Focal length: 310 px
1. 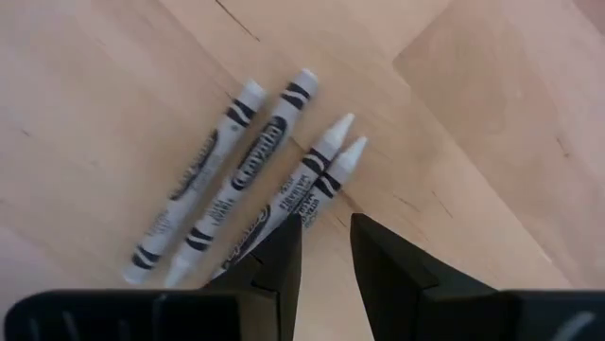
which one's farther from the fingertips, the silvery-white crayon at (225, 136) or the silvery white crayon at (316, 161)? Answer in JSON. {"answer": "silvery-white crayon"}
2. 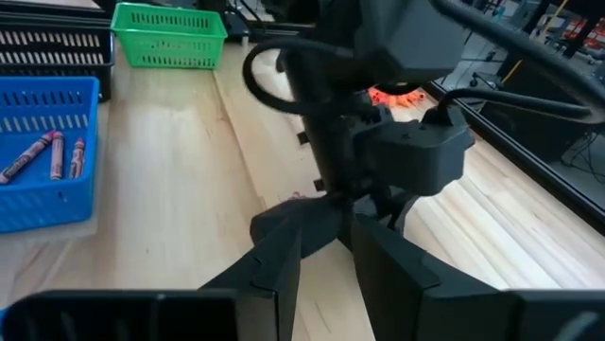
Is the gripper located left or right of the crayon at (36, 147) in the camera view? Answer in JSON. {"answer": "right"}
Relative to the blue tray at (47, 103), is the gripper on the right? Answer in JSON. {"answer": true}
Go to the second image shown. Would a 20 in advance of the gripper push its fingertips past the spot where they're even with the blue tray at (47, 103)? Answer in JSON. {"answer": true}
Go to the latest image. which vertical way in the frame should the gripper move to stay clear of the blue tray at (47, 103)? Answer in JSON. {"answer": "down"}
